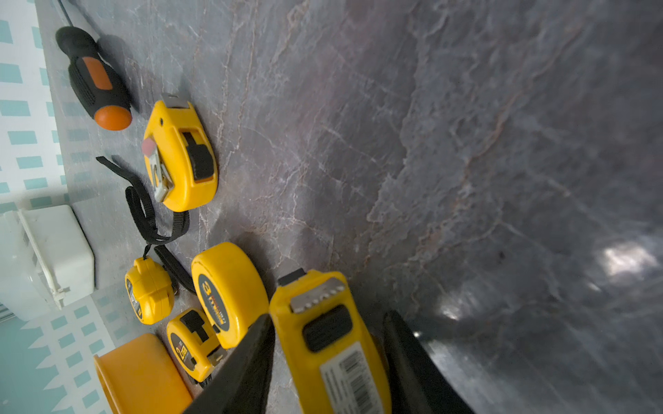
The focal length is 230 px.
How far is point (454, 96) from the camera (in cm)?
6.7
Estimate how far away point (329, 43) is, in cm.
8.5
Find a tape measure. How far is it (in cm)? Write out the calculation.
Pixel: (330, 350)
Edge pixels: (287, 360), (369, 333)
Size in the image = √((369 - 287)² + (360 - 333)²) = 86 px
True size ≈ 2.7 cm
Distance = focal length · true size / size in the image = 230 · 2.7 / 86 = 7.2 cm
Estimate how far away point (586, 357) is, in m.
0.065
